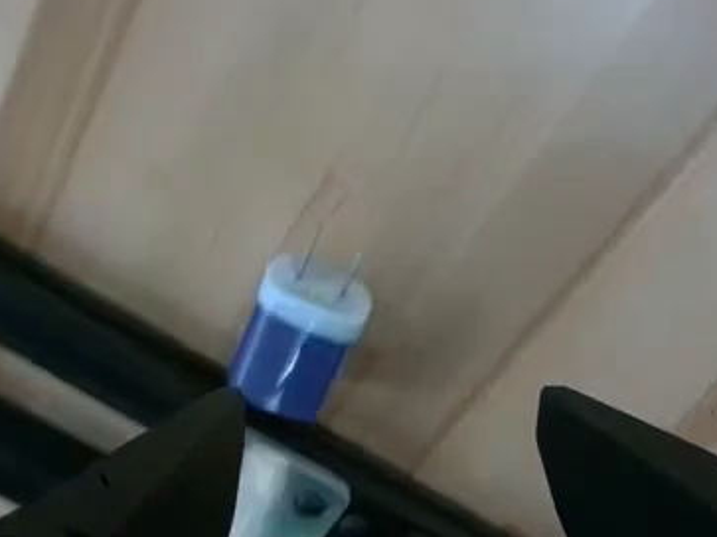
| depth reading for the small blue-and-white plug block seen at [301, 340] | 6.7 inches |
| est. distance the small blue-and-white plug block seen at [301, 340] to the spot at pixel [275, 174] | 1.8 inches |
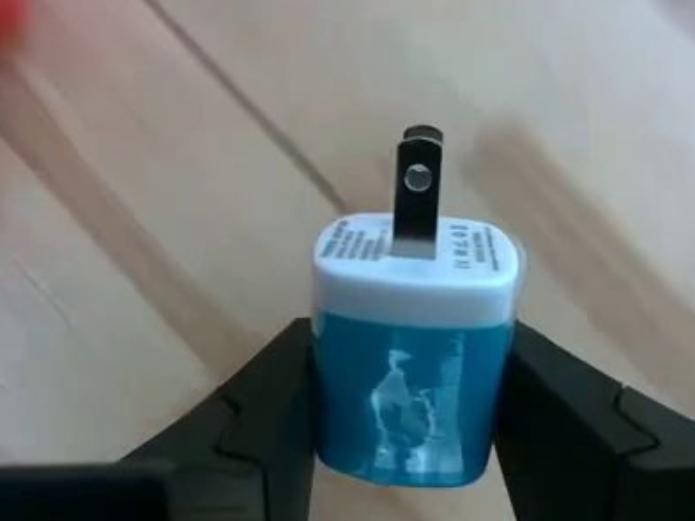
| depth reading for the small blue-and-white plug adapter seen at [412, 361] | 3.2 inches |
| est. distance the spot at pixel [565, 304] to the small blue-and-white plug adapter seen at [412, 361] | 2.4 inches |
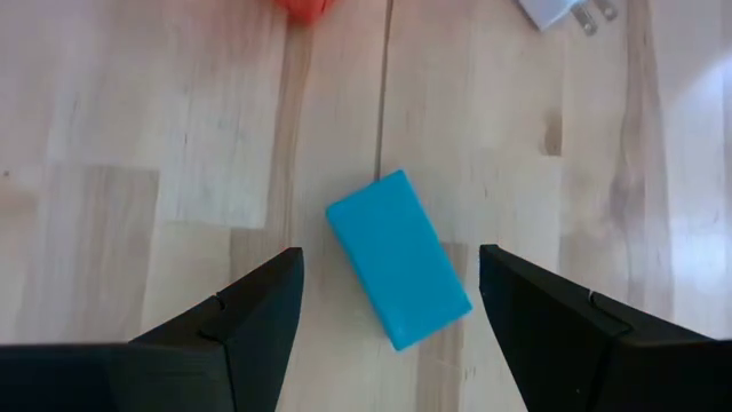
| depth reading for the spot at pixel [690, 90] | 7.3 inches |
| est. distance the teal block seen at [398, 258] to the spot at pixel [541, 159] | 3.4 inches |
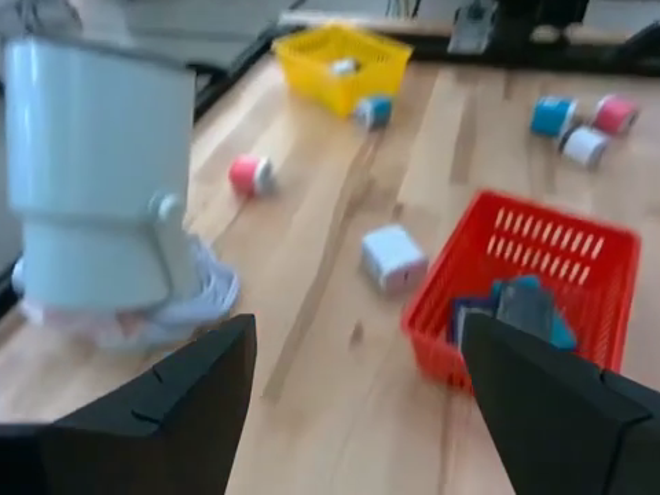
| depth reading for the spot at pixel [461, 436] | 10.7 inches |
| est. distance the spot at pixel [315, 131] to the large pale cup seen at [98, 179] | 12.8 inches |
